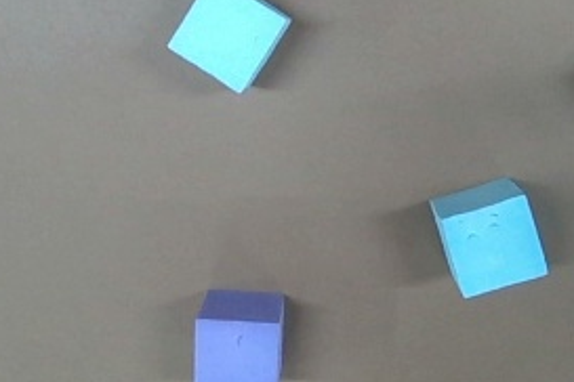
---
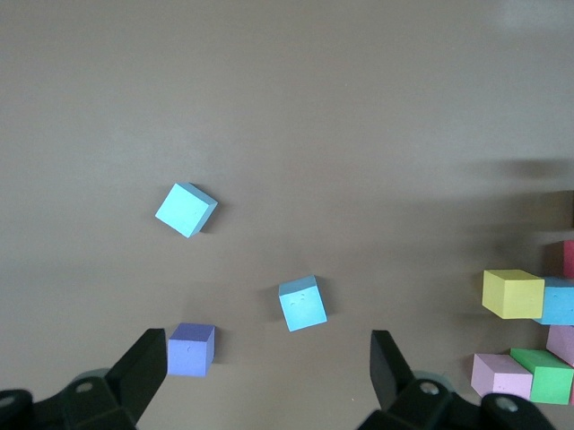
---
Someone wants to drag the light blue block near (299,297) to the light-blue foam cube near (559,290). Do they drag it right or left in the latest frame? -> right
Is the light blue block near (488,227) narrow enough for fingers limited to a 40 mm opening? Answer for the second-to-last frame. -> no
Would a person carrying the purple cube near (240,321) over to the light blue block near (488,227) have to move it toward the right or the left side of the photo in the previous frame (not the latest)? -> right
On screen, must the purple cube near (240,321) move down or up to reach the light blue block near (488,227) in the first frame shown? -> up
